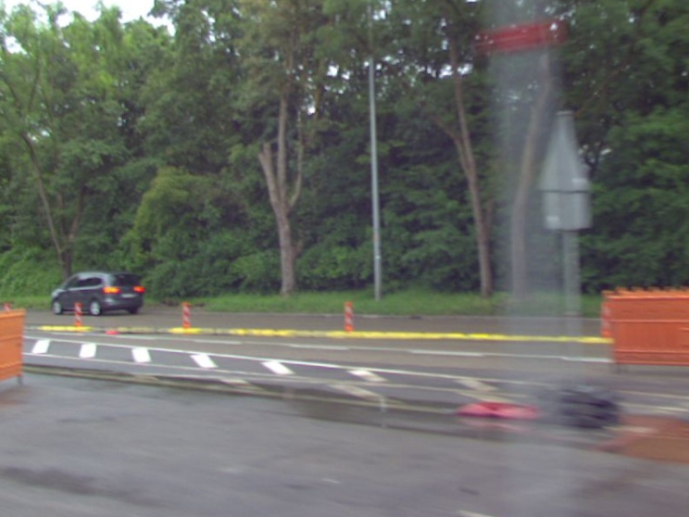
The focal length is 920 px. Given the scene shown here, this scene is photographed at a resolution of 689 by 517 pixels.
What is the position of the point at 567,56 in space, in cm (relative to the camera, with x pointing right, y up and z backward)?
(50, 44, -210)

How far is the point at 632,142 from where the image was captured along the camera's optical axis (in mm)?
25119

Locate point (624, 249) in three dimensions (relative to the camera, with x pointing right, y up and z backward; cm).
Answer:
(728, 21, -2405)

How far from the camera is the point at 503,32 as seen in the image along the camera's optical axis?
2.13 metres

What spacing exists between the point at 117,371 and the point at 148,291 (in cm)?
2012

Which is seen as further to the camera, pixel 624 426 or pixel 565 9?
pixel 624 426

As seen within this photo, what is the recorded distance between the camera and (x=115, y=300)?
34.9m

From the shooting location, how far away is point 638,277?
2505 centimetres

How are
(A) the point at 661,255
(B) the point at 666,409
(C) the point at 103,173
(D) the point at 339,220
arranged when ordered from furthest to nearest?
(C) the point at 103,173, (D) the point at 339,220, (A) the point at 661,255, (B) the point at 666,409

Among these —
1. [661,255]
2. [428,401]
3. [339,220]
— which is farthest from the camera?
[339,220]

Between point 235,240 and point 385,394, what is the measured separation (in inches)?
1028

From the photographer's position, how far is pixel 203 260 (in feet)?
127

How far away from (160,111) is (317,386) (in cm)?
3433

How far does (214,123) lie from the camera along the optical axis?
161ft

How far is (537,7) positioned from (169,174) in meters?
38.0

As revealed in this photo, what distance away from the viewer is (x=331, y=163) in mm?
37685

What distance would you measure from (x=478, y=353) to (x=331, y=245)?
58.3 ft

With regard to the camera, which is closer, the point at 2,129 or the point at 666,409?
the point at 666,409

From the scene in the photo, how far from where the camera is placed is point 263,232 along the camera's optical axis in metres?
36.2

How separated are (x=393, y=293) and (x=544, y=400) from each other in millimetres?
21975

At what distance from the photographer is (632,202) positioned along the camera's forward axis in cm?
2481

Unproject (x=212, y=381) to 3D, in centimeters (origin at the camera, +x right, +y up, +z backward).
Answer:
(-198, -179, -1383)

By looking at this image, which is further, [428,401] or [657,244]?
[657,244]
